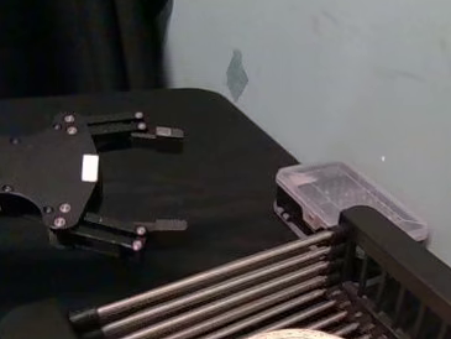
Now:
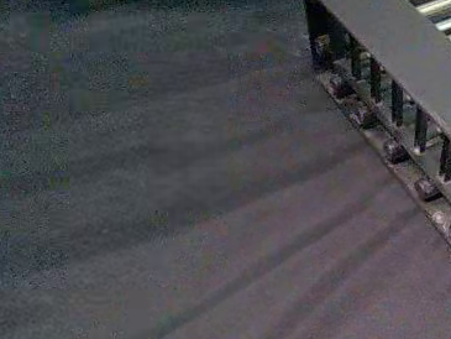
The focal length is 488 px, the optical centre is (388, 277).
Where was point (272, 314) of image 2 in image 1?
out of view
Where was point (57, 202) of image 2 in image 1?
out of view
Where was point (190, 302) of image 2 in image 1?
out of view
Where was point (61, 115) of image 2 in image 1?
out of view
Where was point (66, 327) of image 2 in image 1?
out of view
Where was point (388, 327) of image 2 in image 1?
out of view
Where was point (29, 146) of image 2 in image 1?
out of view
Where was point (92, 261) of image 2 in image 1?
out of view
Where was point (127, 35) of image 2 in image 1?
out of view
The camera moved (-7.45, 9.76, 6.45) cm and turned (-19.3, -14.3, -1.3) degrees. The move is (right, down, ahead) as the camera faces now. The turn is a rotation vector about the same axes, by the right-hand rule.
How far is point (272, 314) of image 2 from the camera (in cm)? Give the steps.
Match in image 1: out of view, so can't triangulate
Depth by eye ≈ 22.6 cm
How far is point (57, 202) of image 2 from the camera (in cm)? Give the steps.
Match in image 1: out of view, so can't triangulate
Depth by eye ≈ 26.4 cm
